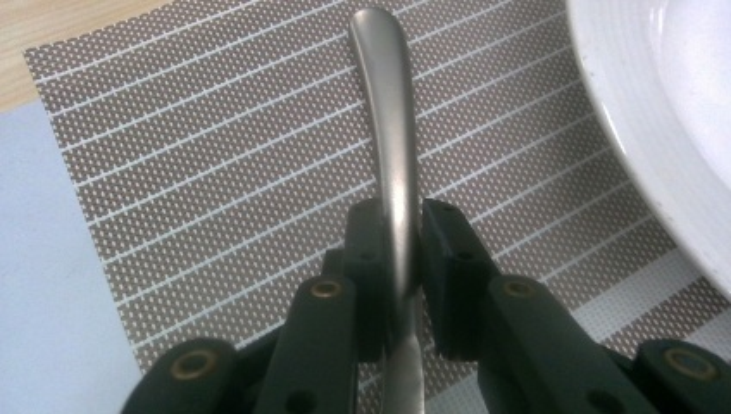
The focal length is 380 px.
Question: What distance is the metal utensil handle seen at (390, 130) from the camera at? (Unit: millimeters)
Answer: 101

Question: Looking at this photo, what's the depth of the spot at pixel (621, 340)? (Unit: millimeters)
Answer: 109

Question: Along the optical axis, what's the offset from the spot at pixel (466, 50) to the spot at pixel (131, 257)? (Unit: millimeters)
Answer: -22

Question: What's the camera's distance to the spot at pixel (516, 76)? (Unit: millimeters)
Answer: 127

